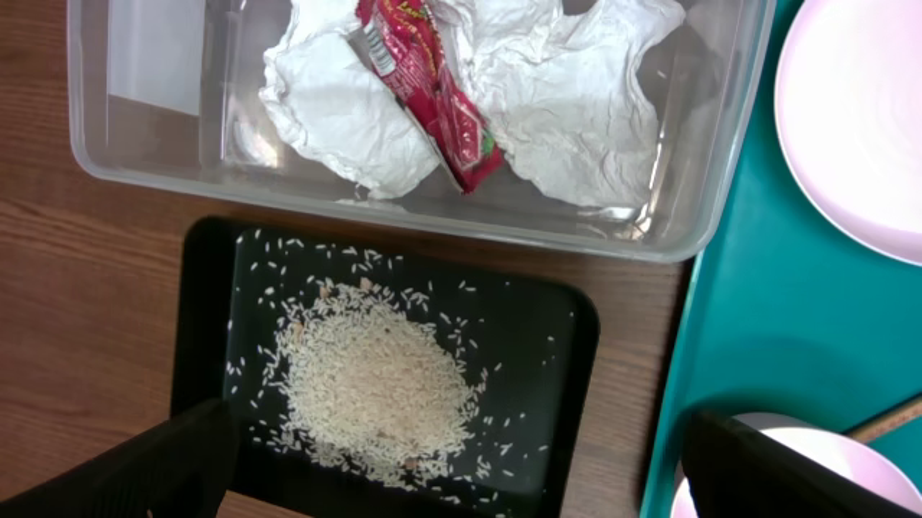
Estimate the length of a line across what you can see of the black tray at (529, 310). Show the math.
Physical span ≈ 27.6 cm
Edges: (177, 348), (577, 428)
Span in pixels = √((577 − 177)² + (428 − 348)²) = 408 px
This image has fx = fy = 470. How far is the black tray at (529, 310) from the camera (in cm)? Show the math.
Depth = focal length × physical span ÷ span in pixels = 470 × 27.6 ÷ 408 = 31.8 cm
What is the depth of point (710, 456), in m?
0.086
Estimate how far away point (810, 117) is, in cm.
25.1
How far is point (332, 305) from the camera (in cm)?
33.0
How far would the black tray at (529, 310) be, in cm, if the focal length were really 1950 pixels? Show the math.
Depth = focal length × physical span ÷ span in pixels = 1950 × 27.6 ÷ 408 = 131.9 cm
